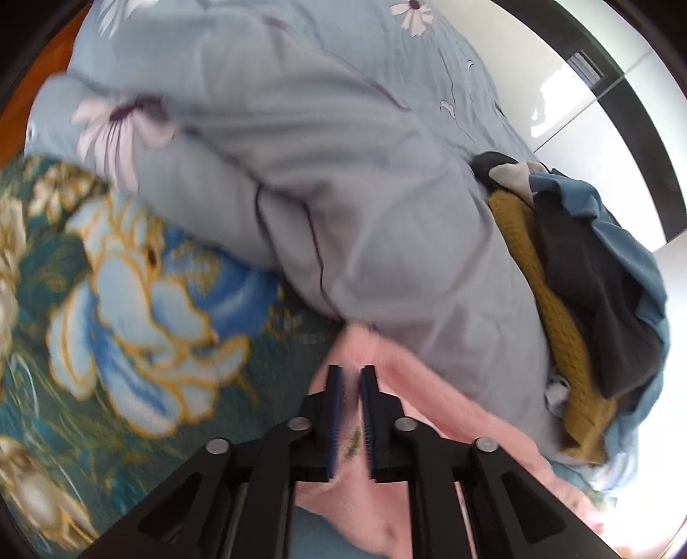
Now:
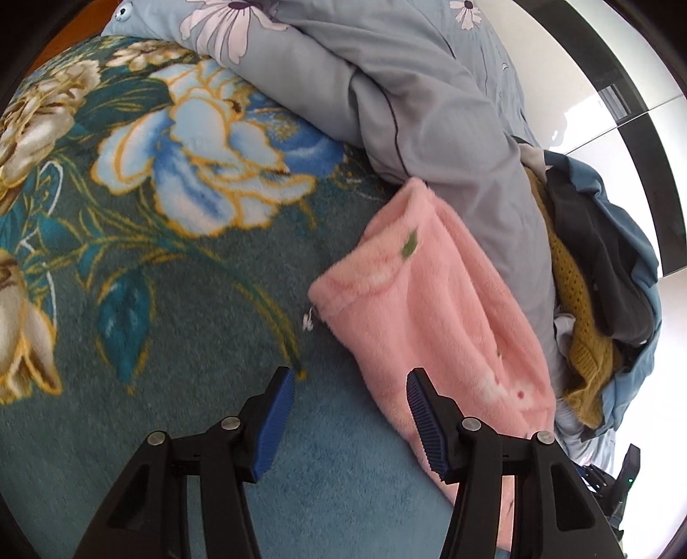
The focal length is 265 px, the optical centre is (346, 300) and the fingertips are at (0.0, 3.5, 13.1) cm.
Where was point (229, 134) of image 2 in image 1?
[151, 304]
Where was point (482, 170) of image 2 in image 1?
[440, 293]
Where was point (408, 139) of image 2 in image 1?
[338, 279]
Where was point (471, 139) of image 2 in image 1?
[423, 248]
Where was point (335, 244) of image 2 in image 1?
[282, 415]
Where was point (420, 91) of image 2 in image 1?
[339, 208]
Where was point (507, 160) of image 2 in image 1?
[477, 257]
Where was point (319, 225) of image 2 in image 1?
[261, 400]
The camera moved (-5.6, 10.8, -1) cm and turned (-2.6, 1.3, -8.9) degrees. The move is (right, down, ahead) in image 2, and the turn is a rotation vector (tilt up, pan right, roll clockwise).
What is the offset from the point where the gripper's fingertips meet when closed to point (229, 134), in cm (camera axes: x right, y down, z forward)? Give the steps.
In image 1: (151, 304)
Lens distortion: too large to triangulate
Depth by eye ≈ 16.9 cm
Right of the camera ≈ -9.6 cm
Down from the camera ≈ -13.6 cm
Offset = (right, down, depth) - fingertips = (-9.6, -13.6, 16.9) - (0.0, 3.5, 13.1) = (-9.6, -17.1, 3.8) cm
Is that point where the fingertips would close? no
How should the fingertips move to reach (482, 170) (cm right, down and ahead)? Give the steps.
In image 1: (440, 293)
Lens distortion: too large to triangulate
Depth by eye ≈ 20.1 cm
Right of the camera ≈ 12.6 cm
Down from the camera ≈ -12.1 cm
Offset = (right, down, depth) - fingertips = (12.6, -12.1, 20.1) - (0.0, 3.5, 13.1) = (12.6, -15.6, 7.0) cm
Is that point where the fingertips would close? no
